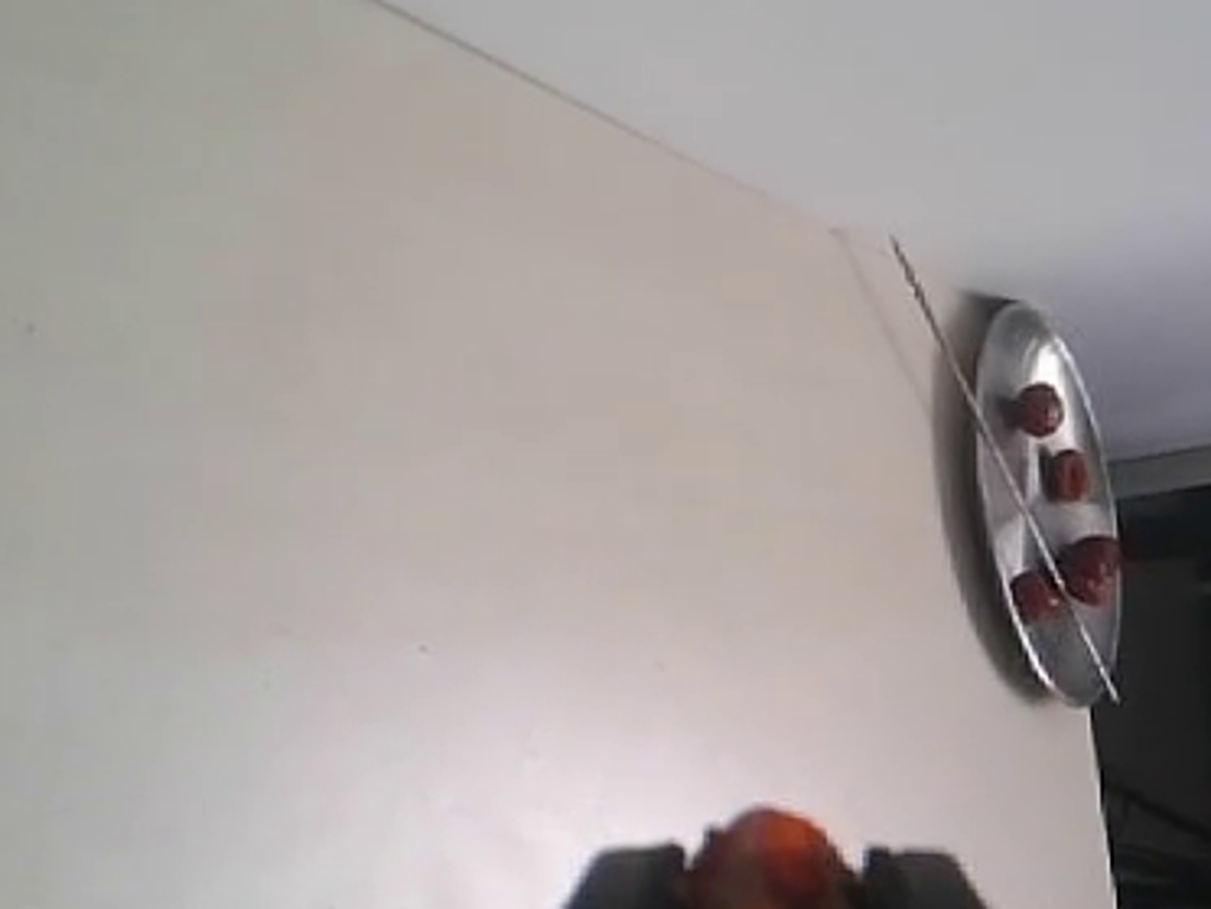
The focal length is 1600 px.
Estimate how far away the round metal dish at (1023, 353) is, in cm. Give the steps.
Actual size ~ 20.2 cm
Edge pixels: (1016, 303), (1078, 706)
Apparent size = sqrt((1078 - 1016)**2 + (706 - 303)**2) = 408 px
Distance from the camera = focal length * actual size / apparent size = 1600 * 20.2 / 408 = 79.2 cm
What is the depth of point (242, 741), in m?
0.332
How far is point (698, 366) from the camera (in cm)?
53.2
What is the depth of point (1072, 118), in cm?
56.4
